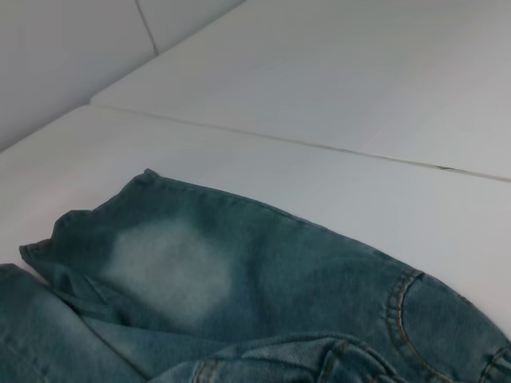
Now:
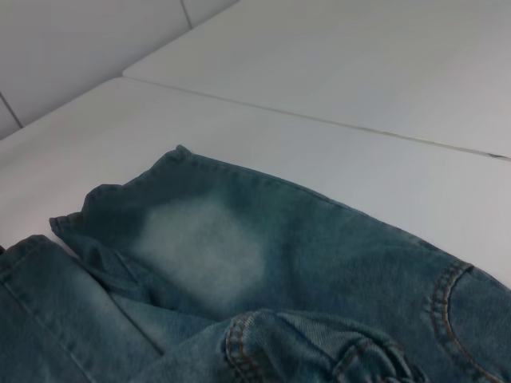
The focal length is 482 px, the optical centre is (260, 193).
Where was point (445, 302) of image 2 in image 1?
[399, 308]
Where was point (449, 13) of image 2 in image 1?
[402, 35]
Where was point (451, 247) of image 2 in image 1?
[404, 256]
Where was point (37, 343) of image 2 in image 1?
[9, 370]
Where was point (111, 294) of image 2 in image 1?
[82, 317]
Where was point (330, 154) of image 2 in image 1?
[293, 172]
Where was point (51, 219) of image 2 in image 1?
[21, 247]
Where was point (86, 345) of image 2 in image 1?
[58, 370]
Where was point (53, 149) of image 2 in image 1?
[22, 177]
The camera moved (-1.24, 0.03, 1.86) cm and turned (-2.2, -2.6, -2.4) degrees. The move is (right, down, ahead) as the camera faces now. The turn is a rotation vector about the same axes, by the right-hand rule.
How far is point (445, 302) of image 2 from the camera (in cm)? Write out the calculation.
Same point in image 1: (399, 308)
Lens distortion: small
Without the rotation = (399, 308) rotated by (2.2, 2.6, 2.4) degrees = (417, 296)
Parallax in x = 417 - 445 = -28 px
Pixels from centre = 417 - 260 = 157 px
Depth = (focal length × move right - pixels from centre × move ahead) / parallax = (482 × (-1.24) - 157 × 1.86) / (-28) = (-597.68 - 292.02) / (-28) = -889.7 / (-28) = 31.8 cm
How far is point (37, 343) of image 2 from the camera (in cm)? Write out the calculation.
Same point in image 1: (9, 370)
Lens distortion: small
Without the rotation = (9, 370) rotated by (2.2, 2.6, 2.4) degrees = (33, 336)
Parallax in y = 336 - 343 = -7 px, too small to triangulate
Depth ≈ 40.6 cm
